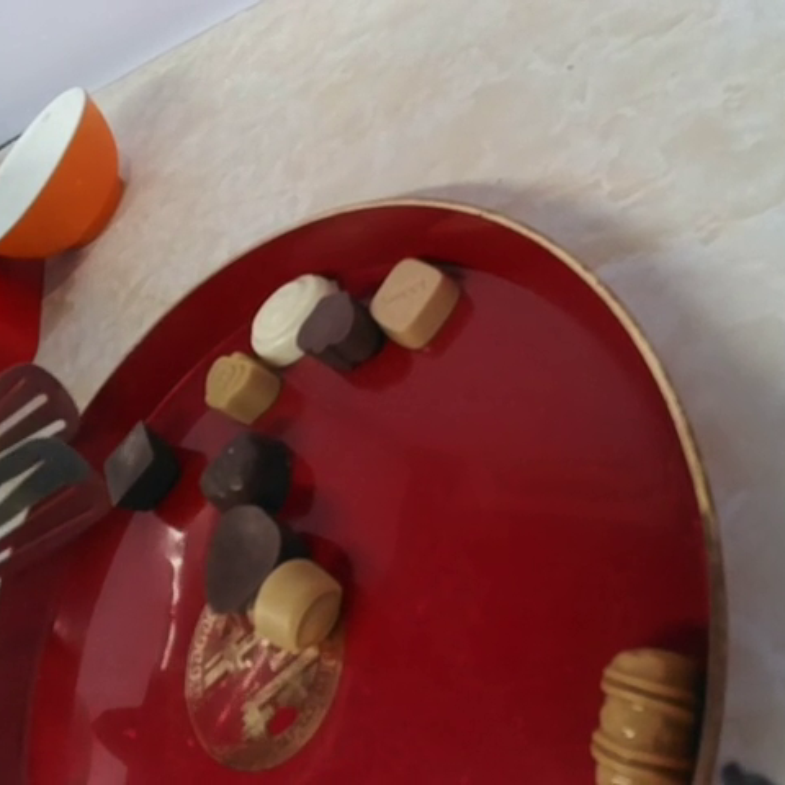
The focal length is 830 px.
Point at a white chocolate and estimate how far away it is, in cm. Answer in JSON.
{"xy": [290, 306], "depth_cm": 29.4}
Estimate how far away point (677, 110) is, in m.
0.242
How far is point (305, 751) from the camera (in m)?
0.223
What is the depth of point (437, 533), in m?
0.228
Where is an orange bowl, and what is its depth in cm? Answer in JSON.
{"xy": [53, 195], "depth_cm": 44.2}
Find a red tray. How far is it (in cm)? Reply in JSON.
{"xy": [507, 502], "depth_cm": 21.8}
